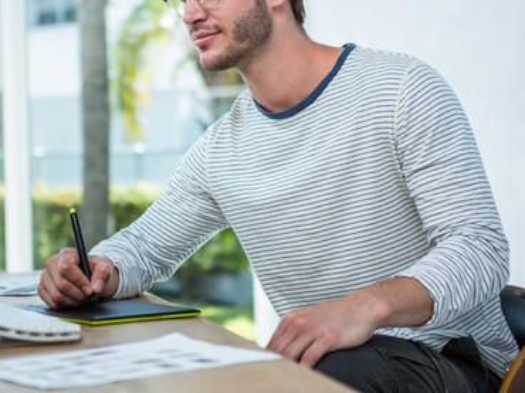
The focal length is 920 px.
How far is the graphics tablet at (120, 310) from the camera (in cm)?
141.4
